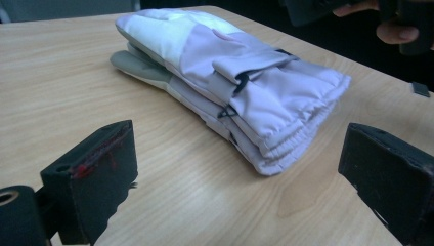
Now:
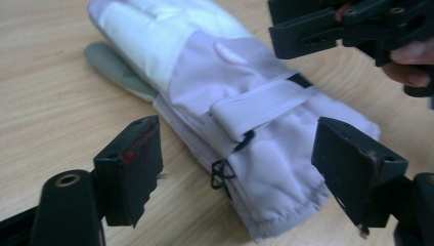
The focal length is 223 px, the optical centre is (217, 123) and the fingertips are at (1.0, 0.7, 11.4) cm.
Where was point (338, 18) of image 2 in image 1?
out of view
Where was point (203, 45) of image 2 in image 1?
[205, 31]
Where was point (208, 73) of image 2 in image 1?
[211, 49]
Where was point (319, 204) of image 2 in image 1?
[305, 118]
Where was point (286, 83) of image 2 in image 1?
[272, 52]
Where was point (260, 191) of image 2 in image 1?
[257, 117]
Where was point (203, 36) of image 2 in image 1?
[204, 27]
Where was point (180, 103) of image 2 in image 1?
[190, 71]
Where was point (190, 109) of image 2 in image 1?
[198, 73]
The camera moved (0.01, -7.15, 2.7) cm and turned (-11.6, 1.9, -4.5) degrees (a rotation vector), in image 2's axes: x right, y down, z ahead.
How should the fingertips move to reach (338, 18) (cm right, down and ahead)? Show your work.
Same point in image 1: out of view, so can't triangulate
Estimated depth ≈ 13.3 cm
Right of the camera = (x - centre x) * depth / focal length = (338 - 217) * 13.3 / 223 = 7.2 cm
Down from the camera = (y - centre y) * depth / focal length = (18 - 123) * 13.3 / 223 = -6.3 cm
Offset = (right, down, depth) - fingertips = (7.2, -6.3, 13.3) - (1.0, 0.7, 11.4) = (6.2, -7.0, 1.9) cm
Is that point where the fingertips would close? no
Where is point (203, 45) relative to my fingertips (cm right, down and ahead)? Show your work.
Same point in image 1: (205, 31)
Lens distortion: small
Without the rotation = (205, 31) rotated by (11.6, -1.9, 4.5) degrees = (206, -29)
Shift in y = -29 - 45 = -74 px
Pixels from centre = -29 - 123 = -152 px
Depth = (focal length * move down - pixels from centre * move ahead) / shift = (223 * (-7.15) - (-152) * 2.7) / (-74) = (-1594.45 - (-410.4)) / (-74) = -1184.05 / (-74) = 16.0 cm
Right of the camera = (x - centre x) * depth / focal length = (203 - 217) * 16.0 / 223 = -1.0 cm
Down from the camera = (y - centre y) * depth / focal length = (45 - 123) * 16.0 / 223 = -5.6 cm
Offset = (right, down, depth) - fingertips = (-1.0, -5.6, 16.0) - (1.0, 0.7, 11.4) = (-2.0, -6.3, 4.6) cm
Is that point where the fingertips would close? no
